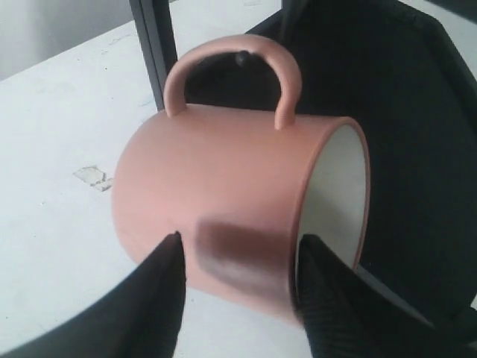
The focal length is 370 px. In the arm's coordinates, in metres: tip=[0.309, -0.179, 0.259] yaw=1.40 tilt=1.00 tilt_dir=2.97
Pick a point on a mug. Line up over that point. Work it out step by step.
Mug: pixel (223, 171)
Spot straight below the gripper: (242, 260)
Error right in the picture ~ -0.006 m
Error up in the picture ~ 0.030 m
Picture right, in the arm's axes = (cos(yaw), sin(yaw)) = (cos(1.40), sin(1.40)) = (0.170, 0.985)
Picture up, in the arm's axes = (-sin(yaw), cos(yaw)) = (-0.985, 0.170)
Move = error right * picture right + error up * picture up = -0.006 * (0.170, 0.985) + 0.030 * (-0.985, 0.170) = (-0.031, -0.001) m
New position = tip + move = (0.309, -0.179) + (-0.031, -0.001) = (0.278, -0.180) m
Distance to move = sqrt((-0.031)**2 + (-0.001)**2) = 0.031 m
Lined up to begin with (within 0.02 m)? 0.031 >= 0.02, so no
